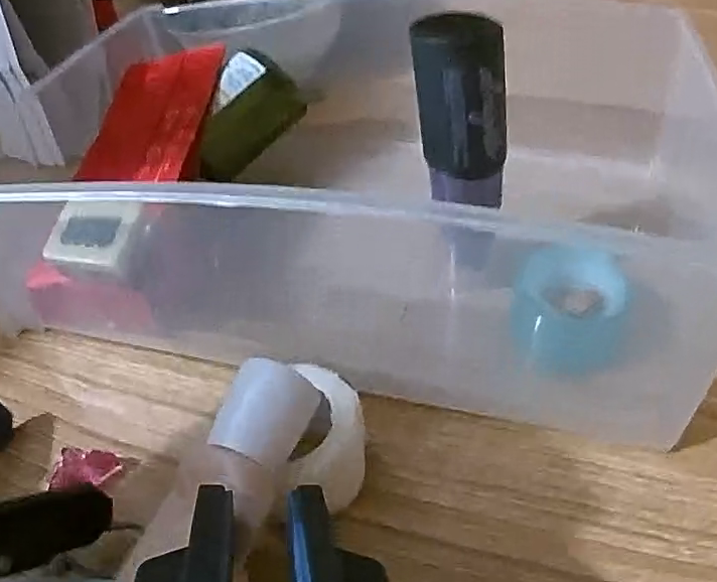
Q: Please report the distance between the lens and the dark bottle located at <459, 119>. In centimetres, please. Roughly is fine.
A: It's 17 cm away.
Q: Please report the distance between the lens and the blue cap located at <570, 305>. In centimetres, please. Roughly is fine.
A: It's 13 cm away.
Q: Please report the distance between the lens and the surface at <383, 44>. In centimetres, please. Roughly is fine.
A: It's 26 cm away.
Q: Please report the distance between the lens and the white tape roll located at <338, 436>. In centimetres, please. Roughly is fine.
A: It's 15 cm away.
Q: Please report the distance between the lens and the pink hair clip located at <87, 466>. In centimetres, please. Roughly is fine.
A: It's 18 cm away.
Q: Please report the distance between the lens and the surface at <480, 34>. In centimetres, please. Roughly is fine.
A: It's 15 cm away.
